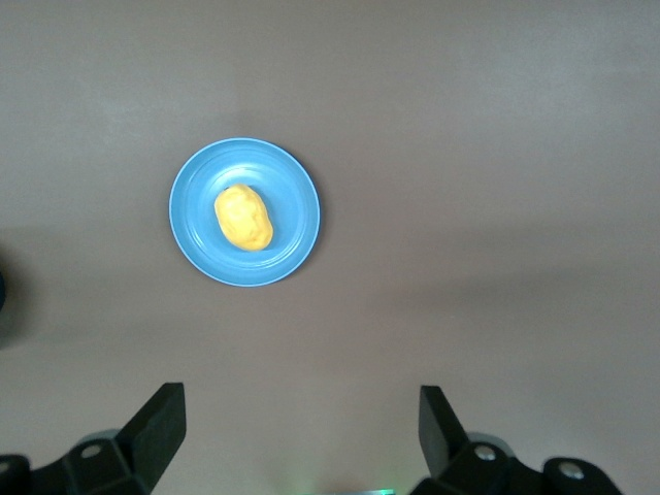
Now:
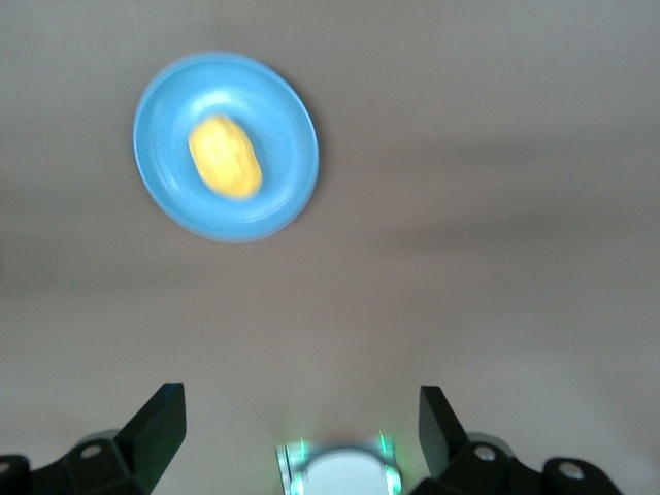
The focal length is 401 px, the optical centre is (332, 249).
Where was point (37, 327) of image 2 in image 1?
[65, 370]
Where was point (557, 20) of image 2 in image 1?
[507, 111]
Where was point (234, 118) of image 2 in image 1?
[253, 186]
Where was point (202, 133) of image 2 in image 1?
[226, 197]
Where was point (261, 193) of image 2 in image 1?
[272, 247]
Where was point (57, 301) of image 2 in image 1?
[86, 345]
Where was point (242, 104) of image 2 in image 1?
[259, 176]
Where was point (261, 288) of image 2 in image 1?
[269, 333]
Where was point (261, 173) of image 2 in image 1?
[273, 231]
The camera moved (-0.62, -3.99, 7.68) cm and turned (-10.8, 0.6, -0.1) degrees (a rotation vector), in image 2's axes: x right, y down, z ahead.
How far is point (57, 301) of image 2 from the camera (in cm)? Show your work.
Same point in image 1: (86, 345)
Lens distortion: small
With the camera's turn undone = (86, 345) rotated by (10.8, -0.6, 0.1) degrees = (87, 268)
Shift in y = 268 − 301 = -33 px
Pixels from centre = 268 − 249 = 19 px
Depth = (focal length × move down − pixels from centre × move ahead) / shift = (401 × (-3.99) − 19 × 7.68) / (-33) = (-1599.99 − 145.92) / (-33) = -1745.91 / (-33) = 52.9 cm
